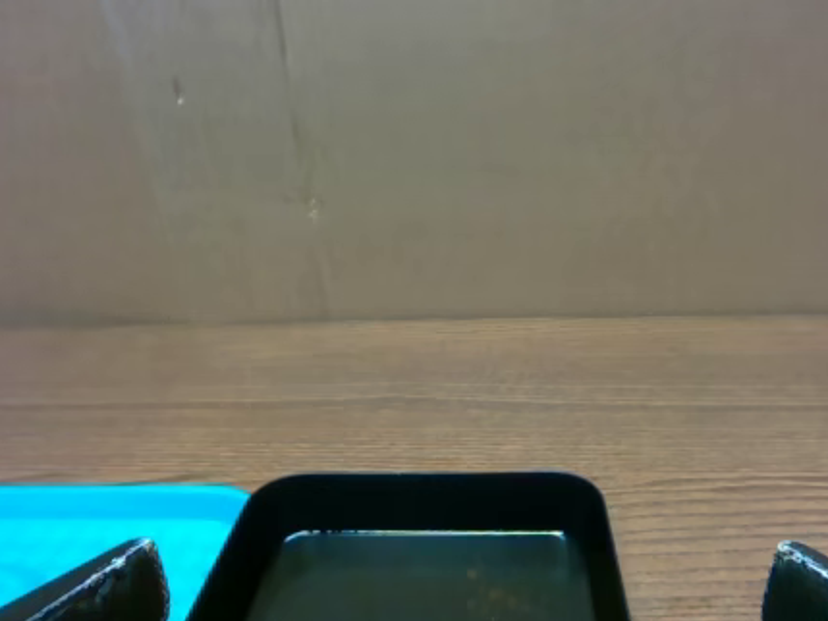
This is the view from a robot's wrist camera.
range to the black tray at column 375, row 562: 13.3 inches.
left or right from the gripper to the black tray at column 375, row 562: Left.
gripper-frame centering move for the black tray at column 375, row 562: 1.9 inches to the left, 6.9 inches down.
